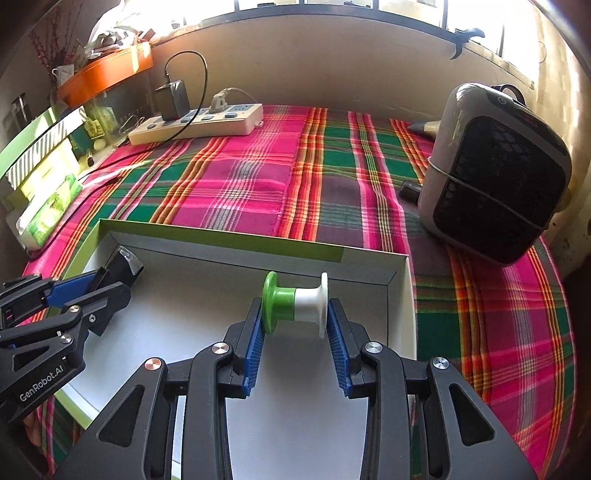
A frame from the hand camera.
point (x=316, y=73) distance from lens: 34.7 cm
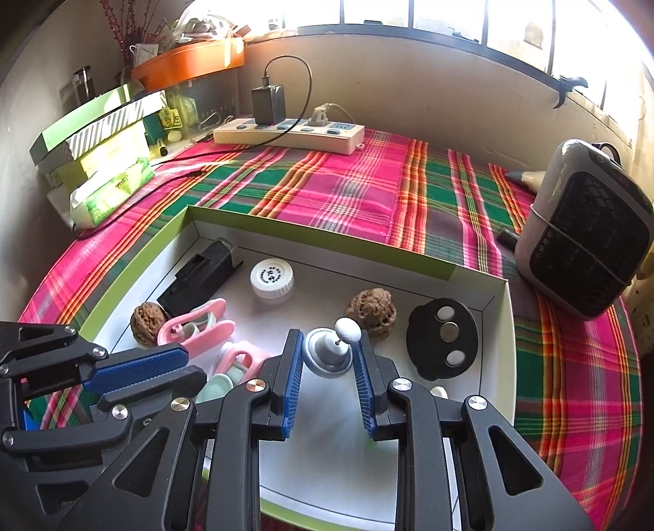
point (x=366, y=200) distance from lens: 23.2 cm
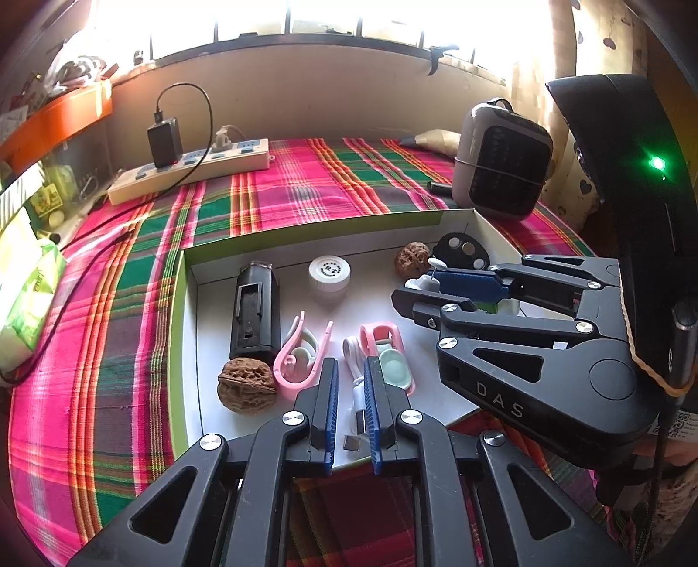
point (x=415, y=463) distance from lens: 6.4 cm
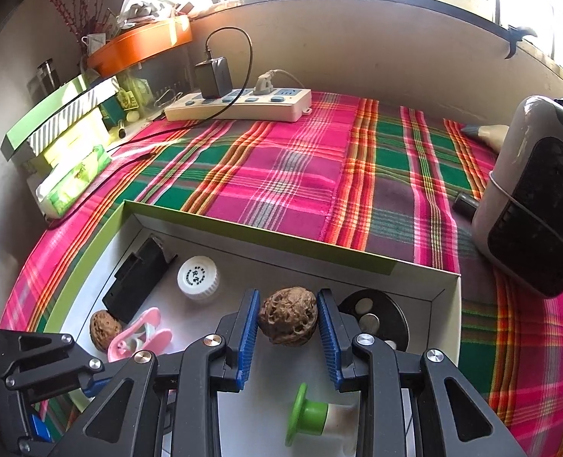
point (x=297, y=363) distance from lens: 11.0 cm
